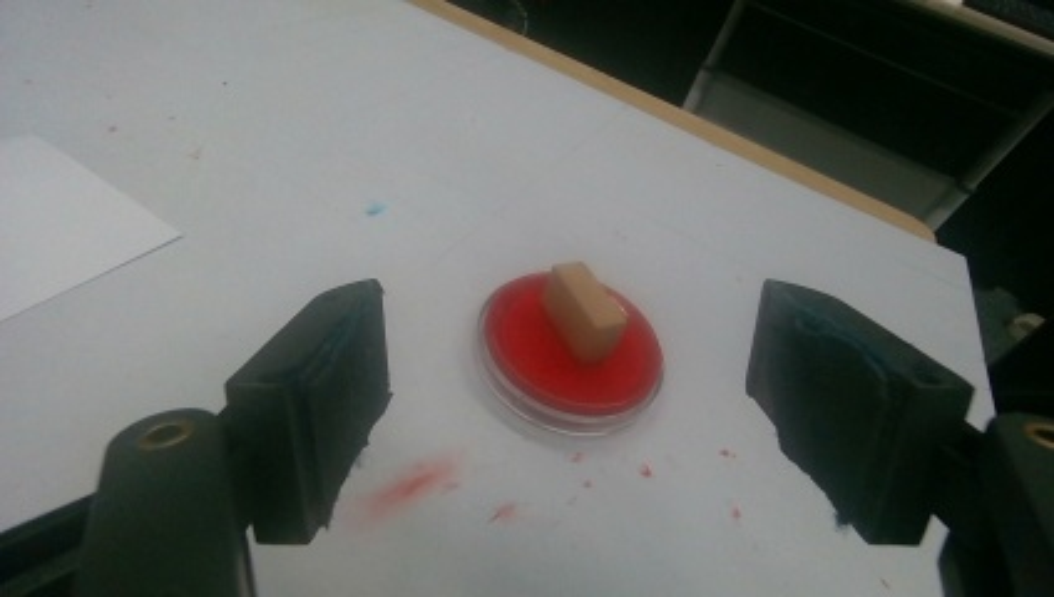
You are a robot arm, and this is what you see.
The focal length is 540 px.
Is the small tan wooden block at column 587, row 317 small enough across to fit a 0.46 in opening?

No.

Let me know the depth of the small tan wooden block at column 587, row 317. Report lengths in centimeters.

20.6 cm.

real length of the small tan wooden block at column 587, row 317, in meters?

0.039 m.

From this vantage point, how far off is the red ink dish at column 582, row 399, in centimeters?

20.4 cm.

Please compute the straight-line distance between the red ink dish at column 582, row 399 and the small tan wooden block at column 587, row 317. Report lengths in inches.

1.2 in.

